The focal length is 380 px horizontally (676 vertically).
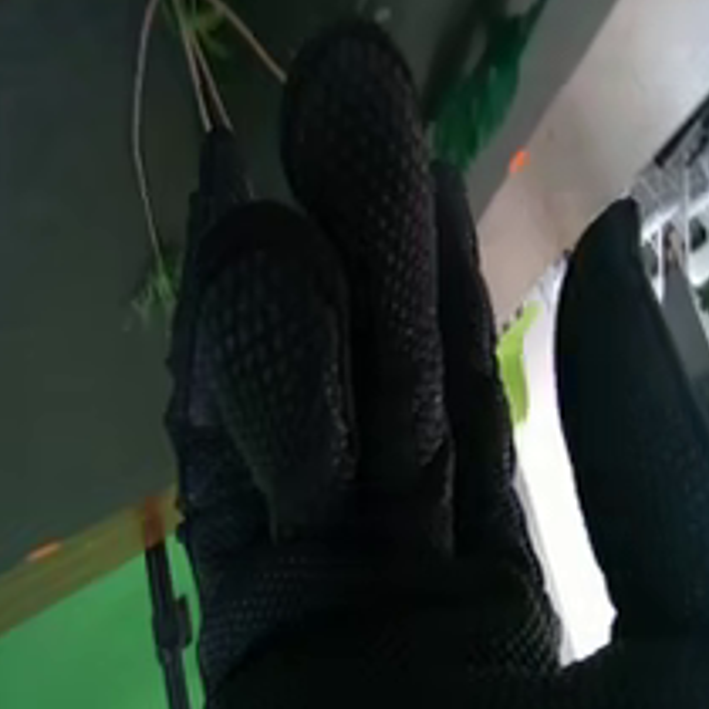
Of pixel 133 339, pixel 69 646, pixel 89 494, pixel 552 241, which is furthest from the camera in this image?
pixel 69 646

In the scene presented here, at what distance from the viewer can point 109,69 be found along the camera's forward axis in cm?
10.8

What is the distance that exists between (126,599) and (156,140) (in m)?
1.203

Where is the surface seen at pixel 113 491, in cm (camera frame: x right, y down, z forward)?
(-17.4, 5.6, 27.9)

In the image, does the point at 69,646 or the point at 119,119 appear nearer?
the point at 119,119

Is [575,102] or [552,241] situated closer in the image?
[575,102]

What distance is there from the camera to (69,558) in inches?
12.56

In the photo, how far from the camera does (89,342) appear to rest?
6.78 inches

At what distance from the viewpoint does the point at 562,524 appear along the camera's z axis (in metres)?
2.798

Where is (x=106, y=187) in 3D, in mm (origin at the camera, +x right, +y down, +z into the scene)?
(-83, -32, 130)

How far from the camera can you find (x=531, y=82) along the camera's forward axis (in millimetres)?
200

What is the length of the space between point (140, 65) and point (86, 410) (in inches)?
5.38

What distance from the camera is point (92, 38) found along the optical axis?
0.333 feet

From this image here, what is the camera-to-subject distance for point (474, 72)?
157mm

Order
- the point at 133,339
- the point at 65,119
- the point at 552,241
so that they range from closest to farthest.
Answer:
the point at 65,119 < the point at 133,339 < the point at 552,241

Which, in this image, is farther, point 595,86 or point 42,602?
point 42,602

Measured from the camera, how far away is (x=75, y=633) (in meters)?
1.039

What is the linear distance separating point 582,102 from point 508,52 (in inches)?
5.14

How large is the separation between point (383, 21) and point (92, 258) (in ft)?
0.387

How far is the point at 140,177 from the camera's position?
13.3cm

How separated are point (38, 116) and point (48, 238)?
0.033m

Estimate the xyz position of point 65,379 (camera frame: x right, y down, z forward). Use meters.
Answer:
(-0.134, 0.007, 0.180)

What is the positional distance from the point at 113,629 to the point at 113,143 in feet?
3.963
